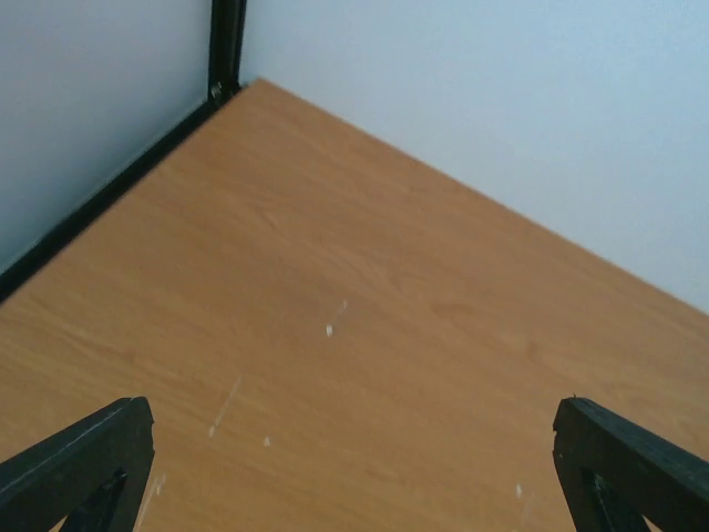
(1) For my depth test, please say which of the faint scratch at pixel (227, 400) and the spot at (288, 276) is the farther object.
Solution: the spot at (288, 276)
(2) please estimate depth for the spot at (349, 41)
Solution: 49.1 cm
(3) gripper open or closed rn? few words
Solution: open, jaws wide apart
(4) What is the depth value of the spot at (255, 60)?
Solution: 55.1 cm
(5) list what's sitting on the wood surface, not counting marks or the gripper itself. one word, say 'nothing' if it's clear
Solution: nothing
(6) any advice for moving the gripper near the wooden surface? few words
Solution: stay clear, avoid scratching it
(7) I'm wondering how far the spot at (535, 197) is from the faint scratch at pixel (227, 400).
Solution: 44.2 cm
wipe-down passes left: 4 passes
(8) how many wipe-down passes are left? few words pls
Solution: 4 passes left
